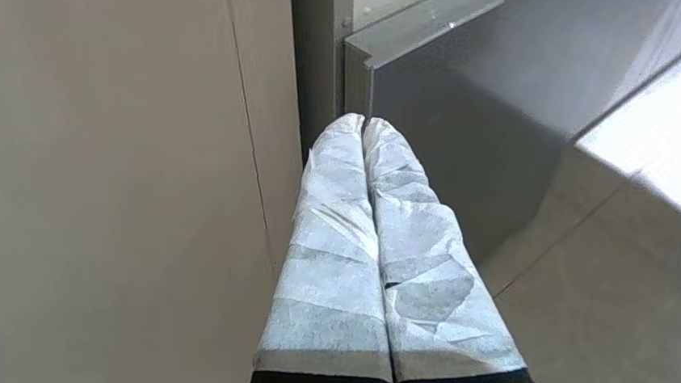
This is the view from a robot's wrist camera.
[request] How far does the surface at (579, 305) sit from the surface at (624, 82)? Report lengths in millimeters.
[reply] 650
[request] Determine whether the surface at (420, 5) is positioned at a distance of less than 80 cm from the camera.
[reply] Yep.
